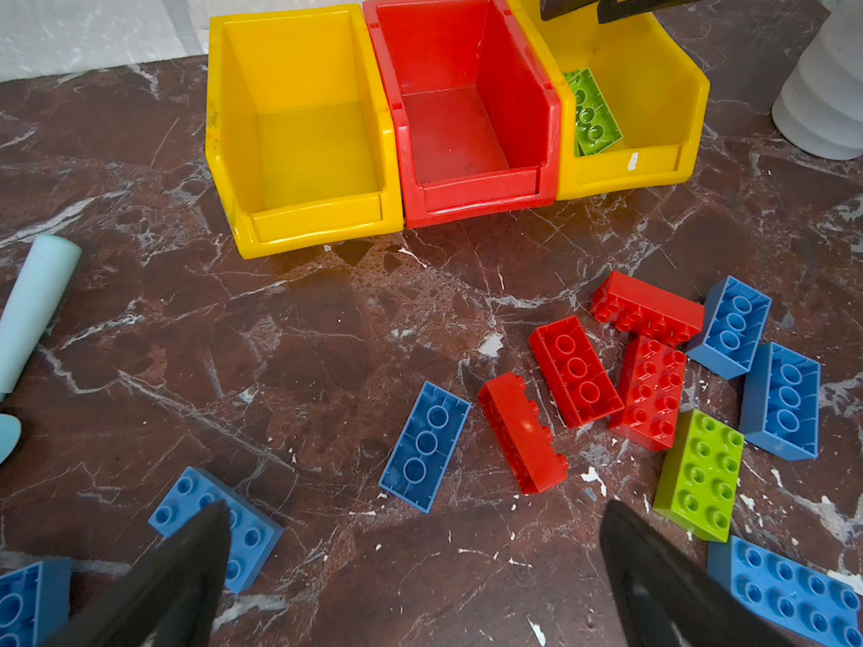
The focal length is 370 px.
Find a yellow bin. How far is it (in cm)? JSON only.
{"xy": [299, 128], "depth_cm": 35.3}
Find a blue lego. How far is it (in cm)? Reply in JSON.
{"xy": [425, 446], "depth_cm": 22.9}
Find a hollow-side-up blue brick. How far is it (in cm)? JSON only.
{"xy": [722, 349], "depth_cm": 25.7}
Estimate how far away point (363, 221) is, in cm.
27.3
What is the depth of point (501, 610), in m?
0.209
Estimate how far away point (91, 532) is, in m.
0.218
